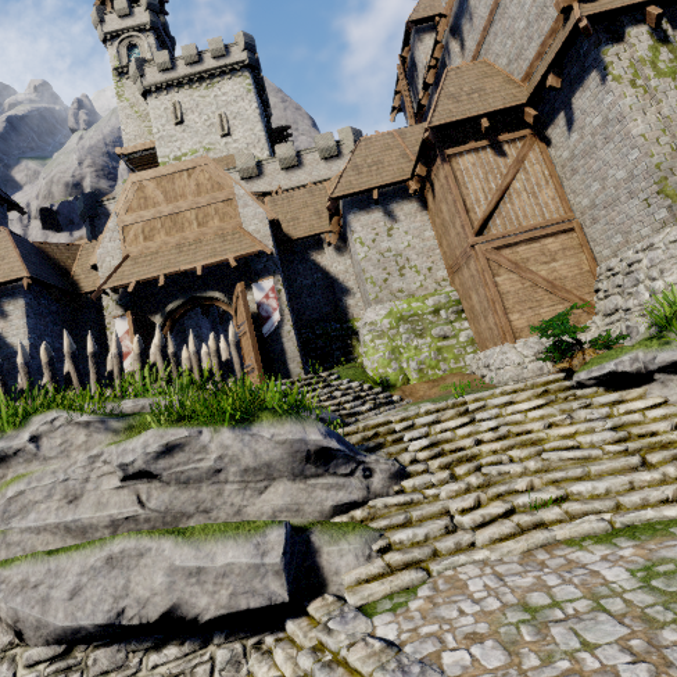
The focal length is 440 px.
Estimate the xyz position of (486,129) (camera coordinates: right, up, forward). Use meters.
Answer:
(4.18, 5.96, 12.27)

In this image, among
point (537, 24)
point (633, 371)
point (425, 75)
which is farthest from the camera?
point (425, 75)

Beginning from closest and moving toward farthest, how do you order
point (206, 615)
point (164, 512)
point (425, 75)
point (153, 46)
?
point (206, 615), point (164, 512), point (425, 75), point (153, 46)

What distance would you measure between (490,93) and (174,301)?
12.4m

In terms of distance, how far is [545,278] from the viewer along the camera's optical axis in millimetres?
12307

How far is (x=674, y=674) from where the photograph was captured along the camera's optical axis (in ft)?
12.9

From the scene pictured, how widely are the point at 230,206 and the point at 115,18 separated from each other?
42202 millimetres

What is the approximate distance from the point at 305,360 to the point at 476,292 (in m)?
6.80

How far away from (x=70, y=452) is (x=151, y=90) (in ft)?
135

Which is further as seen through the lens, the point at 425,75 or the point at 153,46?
the point at 153,46

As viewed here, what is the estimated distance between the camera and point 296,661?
19.9 ft

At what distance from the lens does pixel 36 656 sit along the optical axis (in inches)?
248

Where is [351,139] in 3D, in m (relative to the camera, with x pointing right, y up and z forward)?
(0.93, 14.57, 31.14)

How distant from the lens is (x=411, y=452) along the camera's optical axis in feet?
29.7

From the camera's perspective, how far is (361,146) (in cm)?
1736

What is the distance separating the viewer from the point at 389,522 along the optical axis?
24.9 feet

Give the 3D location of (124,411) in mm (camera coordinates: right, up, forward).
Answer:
(-4137, -1365, 8540)

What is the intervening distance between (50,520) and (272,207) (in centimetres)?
1593

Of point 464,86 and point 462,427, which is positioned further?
point 464,86

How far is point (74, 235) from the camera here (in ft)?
233

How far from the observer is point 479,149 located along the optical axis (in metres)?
12.9

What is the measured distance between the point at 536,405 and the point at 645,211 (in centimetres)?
525

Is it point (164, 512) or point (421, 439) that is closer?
point (164, 512)
